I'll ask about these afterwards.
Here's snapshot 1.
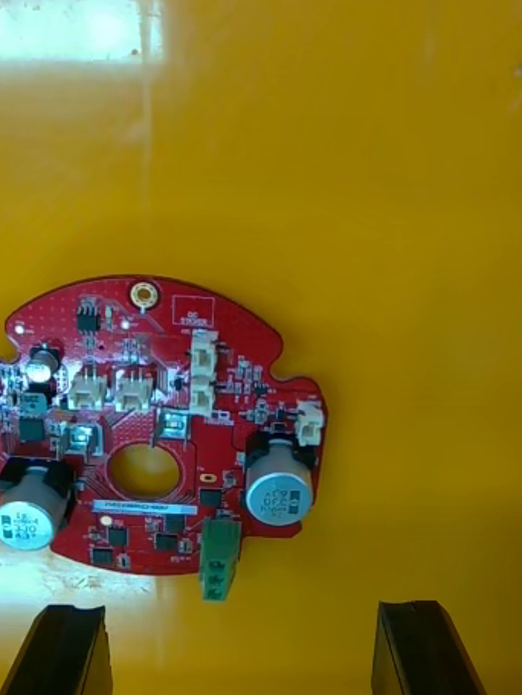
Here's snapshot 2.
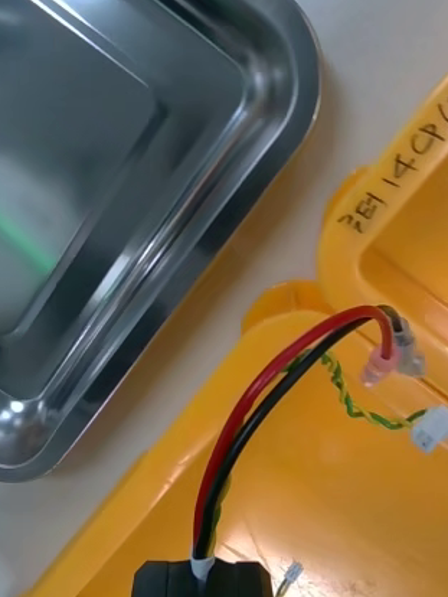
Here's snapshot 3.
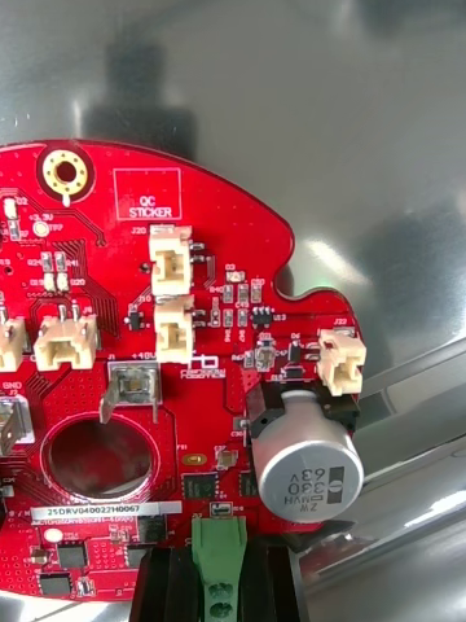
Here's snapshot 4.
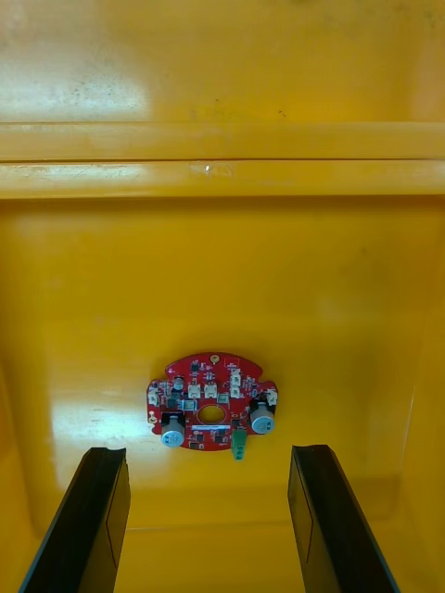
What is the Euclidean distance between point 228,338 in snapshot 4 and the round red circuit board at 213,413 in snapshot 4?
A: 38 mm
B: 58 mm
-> B
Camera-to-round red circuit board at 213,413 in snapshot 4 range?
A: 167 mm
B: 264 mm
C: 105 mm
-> B
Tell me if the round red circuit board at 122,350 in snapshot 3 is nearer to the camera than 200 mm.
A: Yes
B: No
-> A
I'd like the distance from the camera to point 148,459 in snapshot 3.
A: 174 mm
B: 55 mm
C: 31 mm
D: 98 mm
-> D
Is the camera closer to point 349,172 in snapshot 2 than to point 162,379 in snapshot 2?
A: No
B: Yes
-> B
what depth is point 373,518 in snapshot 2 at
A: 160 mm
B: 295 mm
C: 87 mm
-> B
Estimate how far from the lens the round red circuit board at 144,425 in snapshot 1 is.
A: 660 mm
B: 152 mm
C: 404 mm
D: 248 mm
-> B
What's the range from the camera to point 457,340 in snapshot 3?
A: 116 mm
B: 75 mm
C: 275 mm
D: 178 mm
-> A
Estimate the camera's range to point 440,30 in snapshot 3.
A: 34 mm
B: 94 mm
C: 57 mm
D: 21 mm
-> B
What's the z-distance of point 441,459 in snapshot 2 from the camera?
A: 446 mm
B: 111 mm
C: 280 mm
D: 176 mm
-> C
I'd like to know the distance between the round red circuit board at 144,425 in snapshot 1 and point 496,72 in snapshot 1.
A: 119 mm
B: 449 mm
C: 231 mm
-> A
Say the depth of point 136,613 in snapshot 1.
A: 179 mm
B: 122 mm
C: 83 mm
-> A
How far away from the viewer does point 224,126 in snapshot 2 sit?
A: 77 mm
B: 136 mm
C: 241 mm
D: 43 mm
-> C
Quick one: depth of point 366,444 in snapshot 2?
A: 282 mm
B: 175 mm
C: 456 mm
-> A
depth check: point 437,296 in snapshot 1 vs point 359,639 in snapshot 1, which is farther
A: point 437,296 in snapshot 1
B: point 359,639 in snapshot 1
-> B
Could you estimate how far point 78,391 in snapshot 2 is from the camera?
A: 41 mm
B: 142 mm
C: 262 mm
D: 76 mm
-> C
